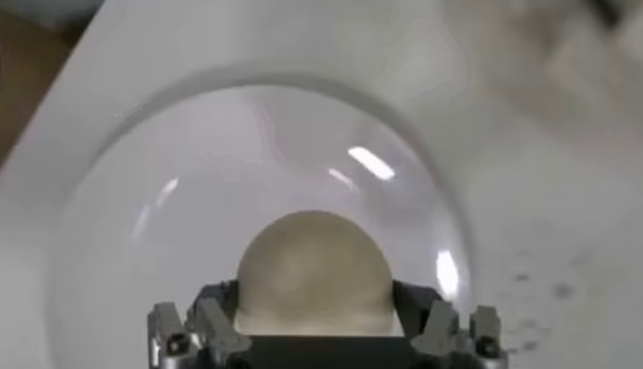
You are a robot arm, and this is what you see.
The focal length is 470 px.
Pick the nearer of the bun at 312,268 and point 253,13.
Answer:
bun at 312,268
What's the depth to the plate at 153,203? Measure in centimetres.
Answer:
34.7
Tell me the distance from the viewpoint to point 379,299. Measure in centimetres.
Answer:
21.8
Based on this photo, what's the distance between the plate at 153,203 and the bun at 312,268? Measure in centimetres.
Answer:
18.1
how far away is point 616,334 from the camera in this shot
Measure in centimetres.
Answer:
43.8
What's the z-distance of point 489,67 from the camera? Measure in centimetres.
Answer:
40.3
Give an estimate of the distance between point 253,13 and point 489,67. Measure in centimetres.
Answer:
20.3
